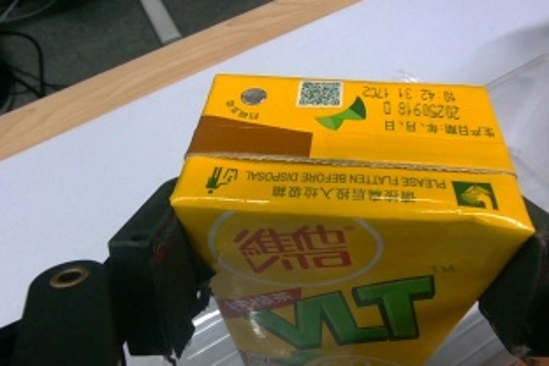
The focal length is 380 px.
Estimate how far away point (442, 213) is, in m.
0.071
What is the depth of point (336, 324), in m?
0.109
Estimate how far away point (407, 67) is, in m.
0.311
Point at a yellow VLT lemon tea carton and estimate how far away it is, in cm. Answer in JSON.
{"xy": [349, 201], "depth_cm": 7.3}
